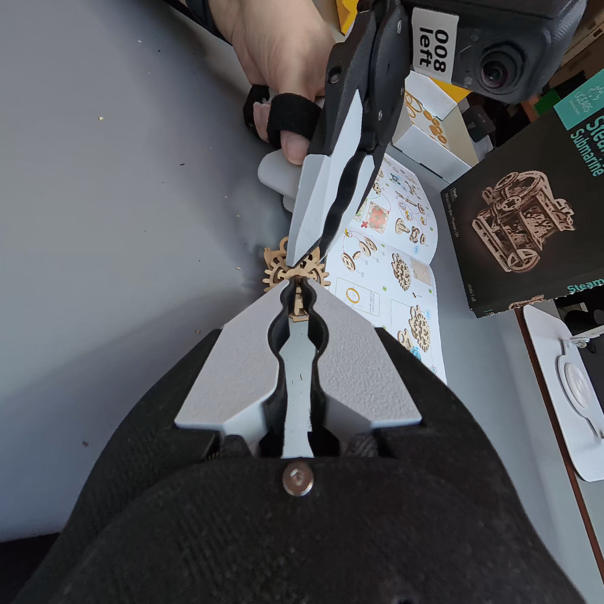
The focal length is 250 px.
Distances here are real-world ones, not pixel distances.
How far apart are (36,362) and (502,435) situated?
0.361m

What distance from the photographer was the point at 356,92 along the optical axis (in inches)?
5.50

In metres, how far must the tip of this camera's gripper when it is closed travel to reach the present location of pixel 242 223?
0.068

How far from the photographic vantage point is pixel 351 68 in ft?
0.422

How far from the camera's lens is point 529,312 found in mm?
381

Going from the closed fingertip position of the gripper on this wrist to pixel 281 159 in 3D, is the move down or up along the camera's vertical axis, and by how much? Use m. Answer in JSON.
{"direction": "up", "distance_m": 0.081}

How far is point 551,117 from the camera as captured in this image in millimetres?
268

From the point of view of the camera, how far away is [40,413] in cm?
10.3

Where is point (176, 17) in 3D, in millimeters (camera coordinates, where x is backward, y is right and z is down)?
(-221, -109, -249)

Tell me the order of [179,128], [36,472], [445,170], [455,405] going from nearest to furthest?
[455,405] < [36,472] < [179,128] < [445,170]

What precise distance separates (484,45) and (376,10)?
0.202 ft

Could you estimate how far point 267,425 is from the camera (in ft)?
0.239

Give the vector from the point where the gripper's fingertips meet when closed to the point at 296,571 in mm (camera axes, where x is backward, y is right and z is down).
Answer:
(114, 1, 55)

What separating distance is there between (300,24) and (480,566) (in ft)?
0.815

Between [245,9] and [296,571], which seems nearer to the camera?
[296,571]

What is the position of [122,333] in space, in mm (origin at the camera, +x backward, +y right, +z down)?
(-126, -89, 16)

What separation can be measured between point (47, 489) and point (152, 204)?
5.68 inches

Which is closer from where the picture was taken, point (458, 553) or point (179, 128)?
point (458, 553)

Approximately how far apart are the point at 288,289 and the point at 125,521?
0.093 m

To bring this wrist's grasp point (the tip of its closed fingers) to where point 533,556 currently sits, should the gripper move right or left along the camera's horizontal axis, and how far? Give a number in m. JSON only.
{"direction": "right", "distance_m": 0.041}

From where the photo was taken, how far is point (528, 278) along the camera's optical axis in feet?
0.847

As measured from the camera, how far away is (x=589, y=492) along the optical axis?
29.7 centimetres

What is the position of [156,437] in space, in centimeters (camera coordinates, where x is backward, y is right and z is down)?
(-6.1, -3.5, 3.3)

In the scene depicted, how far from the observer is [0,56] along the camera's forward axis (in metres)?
0.140

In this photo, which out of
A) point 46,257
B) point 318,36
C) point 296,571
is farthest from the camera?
point 318,36

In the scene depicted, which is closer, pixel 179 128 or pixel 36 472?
pixel 36 472

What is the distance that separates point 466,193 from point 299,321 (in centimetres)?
32.2
